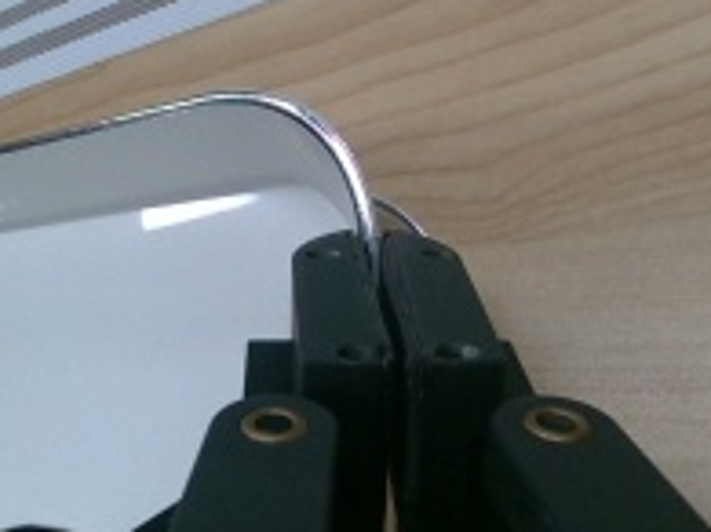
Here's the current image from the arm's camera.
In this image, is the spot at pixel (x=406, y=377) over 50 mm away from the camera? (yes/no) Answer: Yes
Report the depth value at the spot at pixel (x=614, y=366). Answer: 134 mm
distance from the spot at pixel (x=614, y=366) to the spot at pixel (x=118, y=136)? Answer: 101 mm
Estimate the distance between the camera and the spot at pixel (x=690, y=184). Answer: 142 mm
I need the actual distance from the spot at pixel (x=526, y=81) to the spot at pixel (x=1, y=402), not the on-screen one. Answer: 133 mm
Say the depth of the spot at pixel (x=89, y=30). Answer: 260 mm
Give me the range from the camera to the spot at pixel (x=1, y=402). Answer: 171 mm
